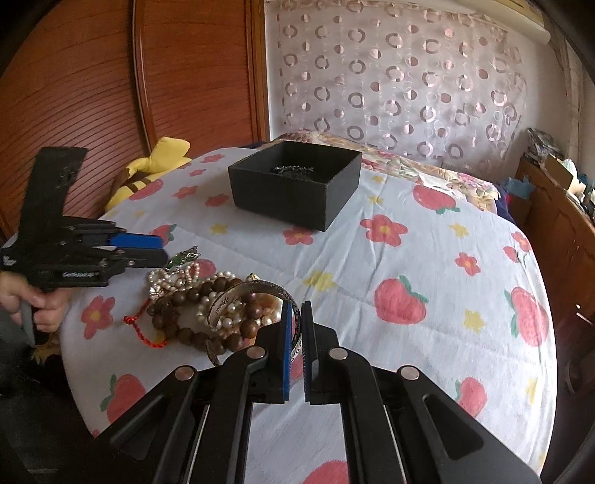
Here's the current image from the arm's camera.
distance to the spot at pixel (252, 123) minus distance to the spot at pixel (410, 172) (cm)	21.1
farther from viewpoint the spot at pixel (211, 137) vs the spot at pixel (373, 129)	spot at pixel (373, 129)
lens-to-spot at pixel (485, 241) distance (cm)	23.0
